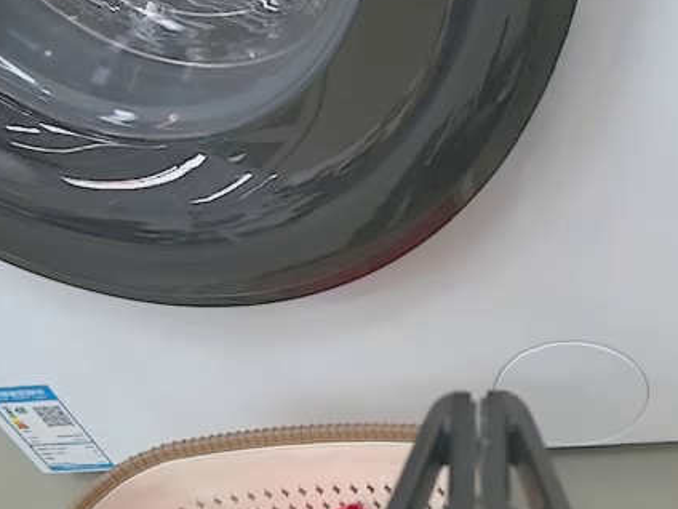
Work out how far the spot at (422,24) is from the spot at (594,447). (in mm)
Estimated: 411mm.
Work out how far the spot at (311,330) is from the spot at (183,418). (in mm)
Estimated: 171mm.
Work out how far the spot at (638,69) is from the spot at (608,114). (in mm)
Estimated: 31mm.
Please report the distance between the lens and the spot at (7,349). (in mm)
Approximately 685mm.
What distance separates the spot at (594,447) from the camera? (in mm)
653mm or so.
